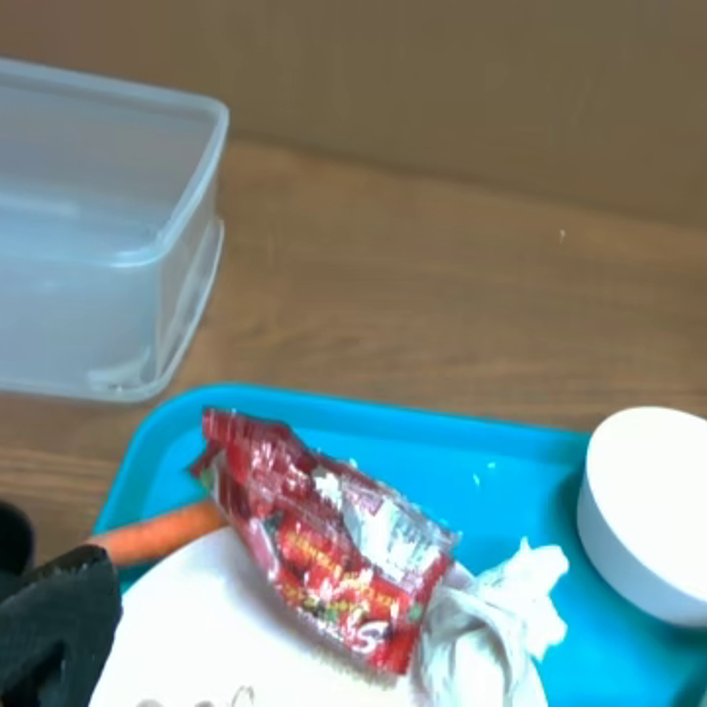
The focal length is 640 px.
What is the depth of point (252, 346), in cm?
40.0
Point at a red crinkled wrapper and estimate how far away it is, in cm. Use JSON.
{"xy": [350, 550], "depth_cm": 27.6}
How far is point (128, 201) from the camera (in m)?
0.45
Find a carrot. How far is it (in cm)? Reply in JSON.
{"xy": [150, 539], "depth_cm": 26.7}
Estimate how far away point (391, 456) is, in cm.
35.8
